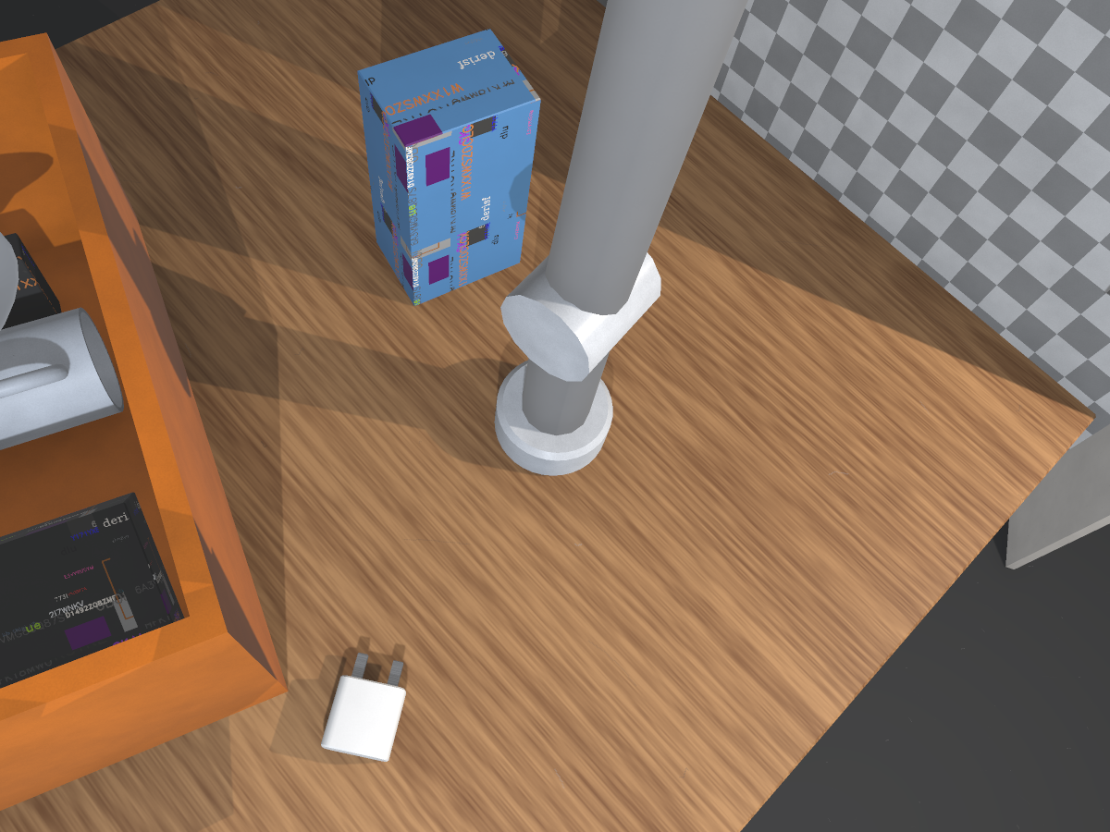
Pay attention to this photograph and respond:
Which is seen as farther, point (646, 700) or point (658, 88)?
point (646, 700)

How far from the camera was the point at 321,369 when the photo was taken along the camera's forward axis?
64.2 centimetres

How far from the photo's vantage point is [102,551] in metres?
0.482

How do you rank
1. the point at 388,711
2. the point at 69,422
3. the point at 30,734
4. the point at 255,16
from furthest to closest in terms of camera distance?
the point at 255,16
the point at 69,422
the point at 388,711
the point at 30,734

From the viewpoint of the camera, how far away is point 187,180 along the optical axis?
2.291 feet

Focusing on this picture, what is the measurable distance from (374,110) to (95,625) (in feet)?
1.094

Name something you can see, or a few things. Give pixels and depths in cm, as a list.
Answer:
- box (449,162): 55.0 cm

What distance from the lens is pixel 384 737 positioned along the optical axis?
52.2 cm

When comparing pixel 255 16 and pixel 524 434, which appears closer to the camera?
pixel 524 434

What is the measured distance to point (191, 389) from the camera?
624 mm

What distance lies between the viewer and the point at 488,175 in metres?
0.583

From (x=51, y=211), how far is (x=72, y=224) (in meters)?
0.020

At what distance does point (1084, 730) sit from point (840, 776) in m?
0.391

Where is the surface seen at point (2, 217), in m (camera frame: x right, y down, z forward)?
(-0.378, -0.136, 0.614)

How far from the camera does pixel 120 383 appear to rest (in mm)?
617

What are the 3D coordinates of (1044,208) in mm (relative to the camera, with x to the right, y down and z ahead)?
(341, -145, 626)

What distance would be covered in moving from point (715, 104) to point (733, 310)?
215 millimetres

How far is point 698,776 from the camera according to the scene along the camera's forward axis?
551mm
